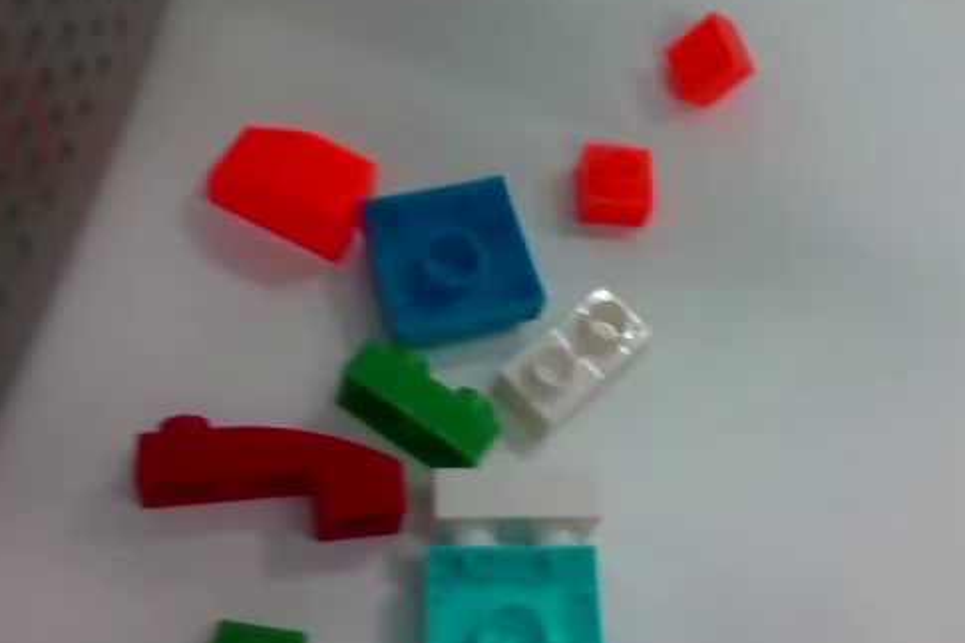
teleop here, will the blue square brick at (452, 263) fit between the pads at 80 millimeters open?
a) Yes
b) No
a)
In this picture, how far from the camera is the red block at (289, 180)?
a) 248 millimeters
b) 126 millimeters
a)
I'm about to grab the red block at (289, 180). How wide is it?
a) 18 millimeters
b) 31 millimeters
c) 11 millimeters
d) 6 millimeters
b)
